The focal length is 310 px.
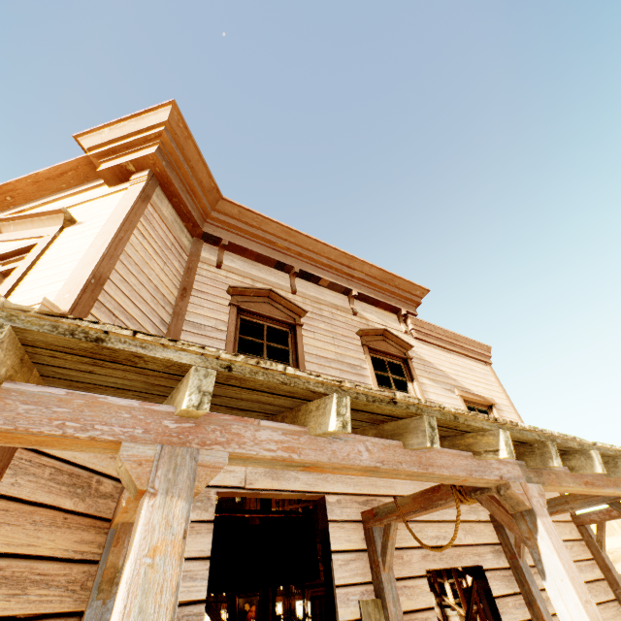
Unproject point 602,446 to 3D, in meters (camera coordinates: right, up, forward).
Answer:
(2.71, -1.27, 2.88)

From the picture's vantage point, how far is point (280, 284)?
5.69m

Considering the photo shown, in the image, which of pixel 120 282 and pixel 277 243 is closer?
pixel 120 282

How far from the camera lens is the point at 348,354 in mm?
5449

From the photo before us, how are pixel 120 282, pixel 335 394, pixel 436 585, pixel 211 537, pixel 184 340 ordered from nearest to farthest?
pixel 335 394
pixel 211 537
pixel 120 282
pixel 184 340
pixel 436 585

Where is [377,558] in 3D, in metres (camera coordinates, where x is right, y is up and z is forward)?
(0.71, -2.63, 3.29)

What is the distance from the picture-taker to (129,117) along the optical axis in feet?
14.8

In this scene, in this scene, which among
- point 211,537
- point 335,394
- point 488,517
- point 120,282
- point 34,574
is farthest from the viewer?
point 488,517

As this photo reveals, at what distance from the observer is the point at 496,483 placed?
92.0 inches

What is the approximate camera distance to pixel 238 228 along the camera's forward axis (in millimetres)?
5609

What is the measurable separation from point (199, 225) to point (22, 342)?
4307 mm

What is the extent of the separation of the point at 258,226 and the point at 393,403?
15.5 ft

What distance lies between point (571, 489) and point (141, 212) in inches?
215

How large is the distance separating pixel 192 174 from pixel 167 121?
2.52ft

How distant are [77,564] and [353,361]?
4104mm

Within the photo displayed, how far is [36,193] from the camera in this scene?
195 inches

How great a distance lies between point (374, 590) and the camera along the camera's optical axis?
10.6ft

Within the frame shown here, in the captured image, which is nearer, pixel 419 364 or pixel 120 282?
pixel 120 282

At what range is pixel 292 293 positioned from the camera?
5.70 m

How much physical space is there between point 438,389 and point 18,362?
632cm

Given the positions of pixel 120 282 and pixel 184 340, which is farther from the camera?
pixel 184 340

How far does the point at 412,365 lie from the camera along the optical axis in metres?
6.22

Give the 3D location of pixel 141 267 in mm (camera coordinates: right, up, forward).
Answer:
(-2031, 518, 3725)
